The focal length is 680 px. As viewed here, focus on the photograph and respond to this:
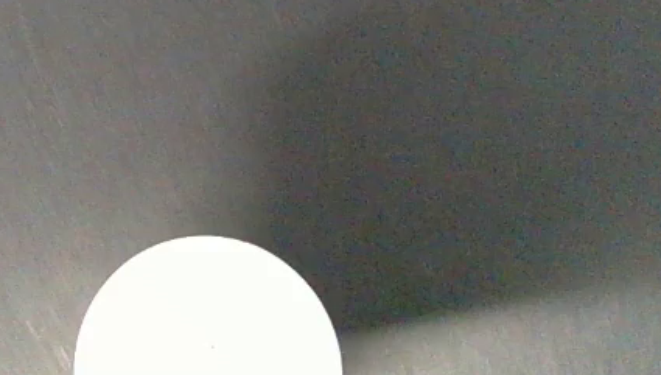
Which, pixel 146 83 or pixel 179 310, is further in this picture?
pixel 146 83

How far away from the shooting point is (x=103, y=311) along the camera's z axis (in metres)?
0.087

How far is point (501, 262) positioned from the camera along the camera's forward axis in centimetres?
14.2

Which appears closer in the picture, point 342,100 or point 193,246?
point 193,246

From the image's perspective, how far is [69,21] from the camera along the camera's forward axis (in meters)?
0.143

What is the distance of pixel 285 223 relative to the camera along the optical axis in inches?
5.68

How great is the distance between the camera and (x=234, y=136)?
0.469ft

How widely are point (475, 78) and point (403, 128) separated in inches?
0.66

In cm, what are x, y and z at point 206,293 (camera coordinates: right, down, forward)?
(-1.6, 1.4, 8.6)

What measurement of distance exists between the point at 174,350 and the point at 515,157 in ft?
0.269

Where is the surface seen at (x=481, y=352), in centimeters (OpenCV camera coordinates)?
(2.9, 3.2, 14.4)

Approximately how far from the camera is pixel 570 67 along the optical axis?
0.450 ft

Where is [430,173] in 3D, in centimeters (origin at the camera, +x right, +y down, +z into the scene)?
(1.9, -0.3, 14.1)

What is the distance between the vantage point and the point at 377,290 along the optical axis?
144 millimetres

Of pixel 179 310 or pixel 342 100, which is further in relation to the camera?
pixel 342 100

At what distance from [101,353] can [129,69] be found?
7.6 centimetres

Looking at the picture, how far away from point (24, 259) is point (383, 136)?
8.7 centimetres

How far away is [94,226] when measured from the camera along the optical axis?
147 mm

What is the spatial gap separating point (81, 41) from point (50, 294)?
0.195 ft

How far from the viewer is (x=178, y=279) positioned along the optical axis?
86 millimetres
